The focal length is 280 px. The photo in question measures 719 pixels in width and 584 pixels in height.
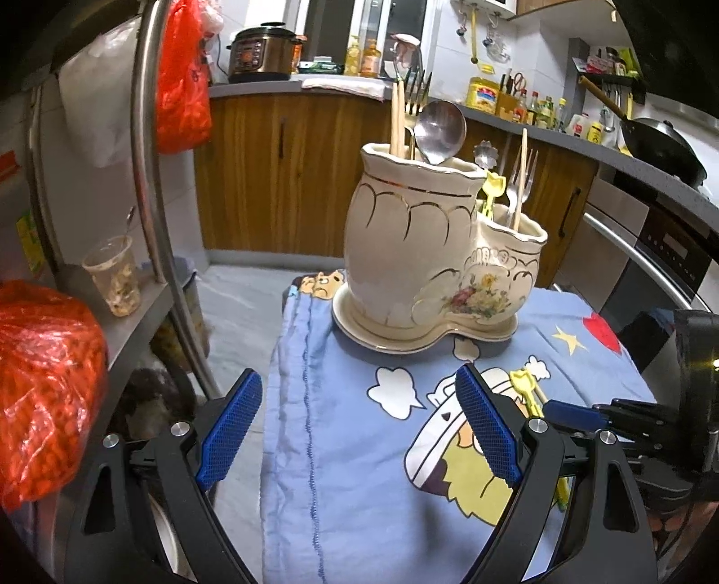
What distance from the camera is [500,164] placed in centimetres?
89.7

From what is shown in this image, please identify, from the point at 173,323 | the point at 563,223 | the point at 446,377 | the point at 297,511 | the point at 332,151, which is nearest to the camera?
the point at 297,511

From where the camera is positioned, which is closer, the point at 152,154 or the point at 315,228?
the point at 152,154

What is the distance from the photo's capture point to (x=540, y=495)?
4.2 cm

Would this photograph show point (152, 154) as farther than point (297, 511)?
Yes

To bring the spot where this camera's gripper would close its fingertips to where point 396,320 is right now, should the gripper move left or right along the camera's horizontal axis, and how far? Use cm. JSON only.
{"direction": "right", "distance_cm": 2.6}

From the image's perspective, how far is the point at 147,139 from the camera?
0.21 m

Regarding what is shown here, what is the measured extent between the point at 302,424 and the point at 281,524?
0.226 ft

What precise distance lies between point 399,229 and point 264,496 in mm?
175

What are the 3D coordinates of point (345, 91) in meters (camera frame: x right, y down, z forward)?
(-0.047, -0.677, 0.731)

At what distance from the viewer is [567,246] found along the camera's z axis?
590 millimetres

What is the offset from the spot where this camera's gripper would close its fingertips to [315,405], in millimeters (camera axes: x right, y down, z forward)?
(-30, 39, 47)

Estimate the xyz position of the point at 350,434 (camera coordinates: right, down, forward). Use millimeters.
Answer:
(-6, 90, 166)

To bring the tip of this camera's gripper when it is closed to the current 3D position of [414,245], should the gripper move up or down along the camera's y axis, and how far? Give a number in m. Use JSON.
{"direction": "up", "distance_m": 0.065}

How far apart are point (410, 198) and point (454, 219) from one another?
0.096 feet

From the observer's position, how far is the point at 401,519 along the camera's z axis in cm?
12.2

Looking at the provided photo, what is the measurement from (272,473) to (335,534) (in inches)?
2.09

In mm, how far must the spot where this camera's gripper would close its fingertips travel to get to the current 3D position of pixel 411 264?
71

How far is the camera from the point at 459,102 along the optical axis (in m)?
1.09

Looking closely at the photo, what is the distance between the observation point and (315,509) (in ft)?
0.40

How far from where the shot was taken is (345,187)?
97.2 centimetres

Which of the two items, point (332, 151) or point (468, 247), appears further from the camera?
point (332, 151)

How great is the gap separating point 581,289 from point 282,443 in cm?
73.2

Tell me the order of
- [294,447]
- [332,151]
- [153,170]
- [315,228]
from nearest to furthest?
[294,447]
[153,170]
[332,151]
[315,228]

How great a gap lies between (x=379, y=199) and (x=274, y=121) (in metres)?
0.91

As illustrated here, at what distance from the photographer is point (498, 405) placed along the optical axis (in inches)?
3.18

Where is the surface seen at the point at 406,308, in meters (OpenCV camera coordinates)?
(0.031, 0.008, 0.187)
